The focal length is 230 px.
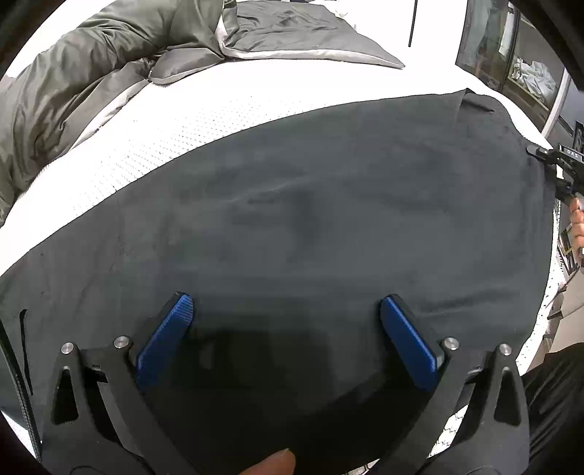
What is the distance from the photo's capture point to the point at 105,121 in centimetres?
33.8

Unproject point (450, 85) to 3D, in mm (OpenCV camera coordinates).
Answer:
(467, -429, 399)

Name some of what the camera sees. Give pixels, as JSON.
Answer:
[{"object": "grey-green duvet", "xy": [91, 73]}, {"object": "black pants", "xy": [329, 219]}]

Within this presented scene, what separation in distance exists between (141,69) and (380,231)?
0.689 metres

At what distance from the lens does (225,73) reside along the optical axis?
0.390m

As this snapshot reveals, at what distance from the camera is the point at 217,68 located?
1.400ft

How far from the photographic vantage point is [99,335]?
109 millimetres

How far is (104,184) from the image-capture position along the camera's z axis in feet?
0.689

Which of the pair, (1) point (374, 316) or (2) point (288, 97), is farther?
(2) point (288, 97)

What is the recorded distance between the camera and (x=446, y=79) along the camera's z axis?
1.418ft

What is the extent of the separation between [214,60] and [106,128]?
12.55 inches

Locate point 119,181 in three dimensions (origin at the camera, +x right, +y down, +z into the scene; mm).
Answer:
(-190, -66, 208)

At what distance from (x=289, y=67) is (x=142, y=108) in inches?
12.53

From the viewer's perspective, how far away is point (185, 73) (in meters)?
0.404

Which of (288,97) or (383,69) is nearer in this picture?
(288,97)

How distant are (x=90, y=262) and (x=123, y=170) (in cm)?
13.4

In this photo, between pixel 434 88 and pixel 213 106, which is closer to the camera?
pixel 213 106

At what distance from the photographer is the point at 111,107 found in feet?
1.126
